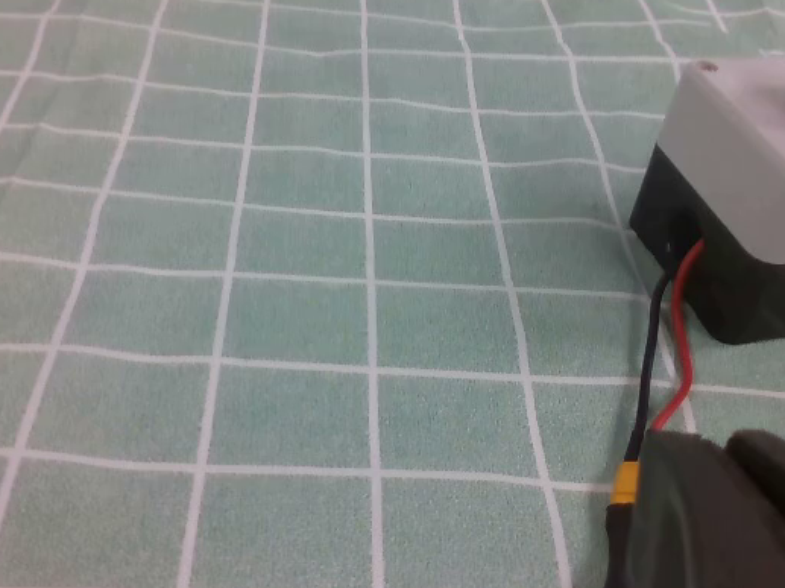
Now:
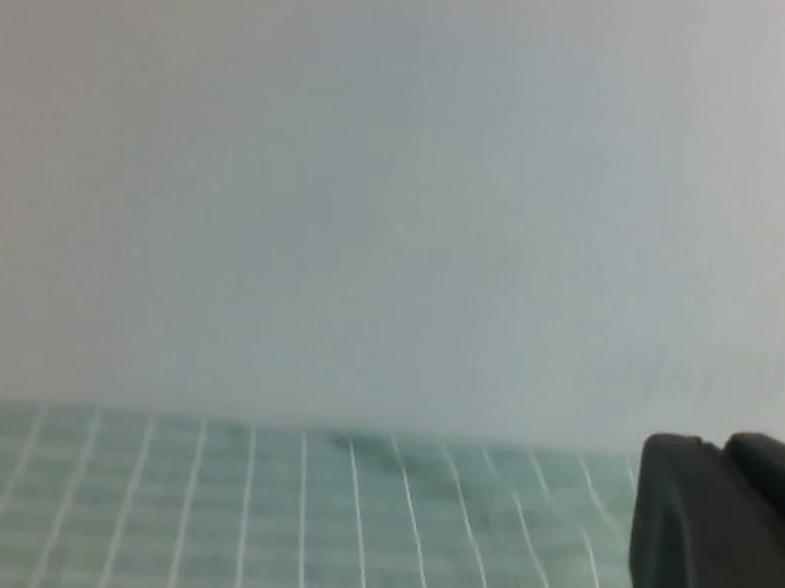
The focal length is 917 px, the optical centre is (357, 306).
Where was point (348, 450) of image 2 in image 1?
out of view
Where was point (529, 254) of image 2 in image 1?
out of view
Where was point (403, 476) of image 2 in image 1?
out of view
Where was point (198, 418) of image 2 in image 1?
out of view
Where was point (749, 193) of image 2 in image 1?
out of view
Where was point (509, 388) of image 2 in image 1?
out of view
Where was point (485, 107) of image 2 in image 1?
out of view
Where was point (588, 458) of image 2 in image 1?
out of view
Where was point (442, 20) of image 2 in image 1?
out of view
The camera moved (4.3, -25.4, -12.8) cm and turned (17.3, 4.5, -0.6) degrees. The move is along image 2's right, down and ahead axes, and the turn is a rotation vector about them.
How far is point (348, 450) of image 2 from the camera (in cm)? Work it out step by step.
In image 1: out of view, so can't triangulate
Estimated depth ≈ 77.0 cm
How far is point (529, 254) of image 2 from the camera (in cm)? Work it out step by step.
In image 1: out of view, so can't triangulate
Estimated depth ≈ 72.1 cm
